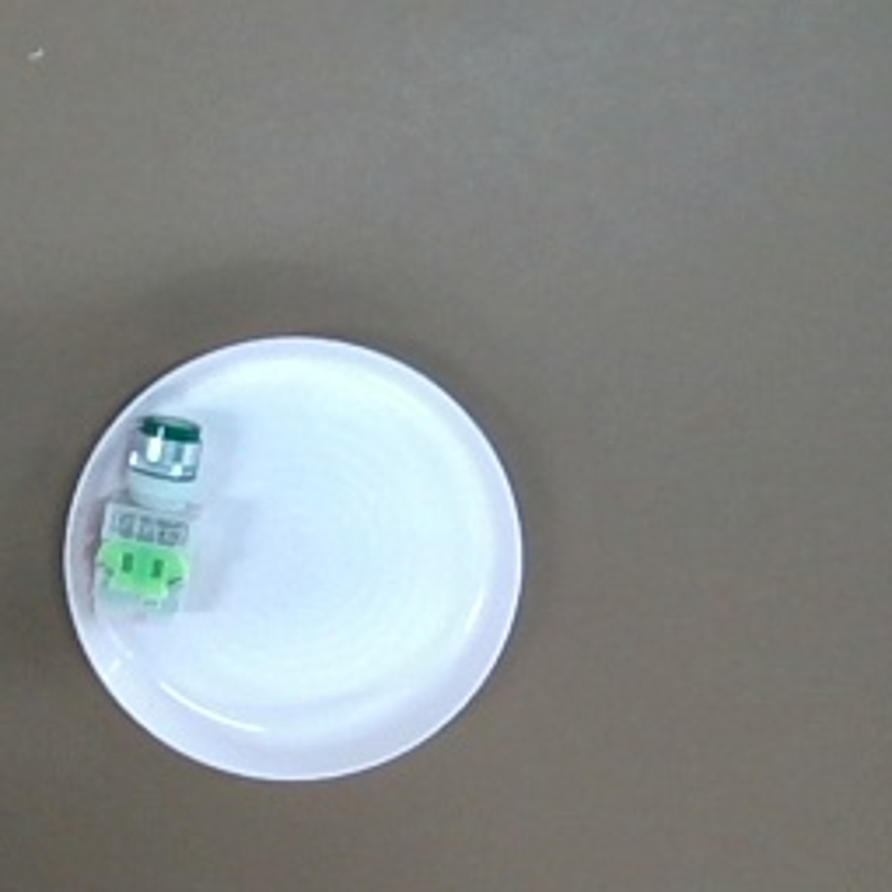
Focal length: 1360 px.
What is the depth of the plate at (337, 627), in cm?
55.3
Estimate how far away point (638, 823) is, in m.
0.60
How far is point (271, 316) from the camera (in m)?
0.55
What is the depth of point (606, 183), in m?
0.54
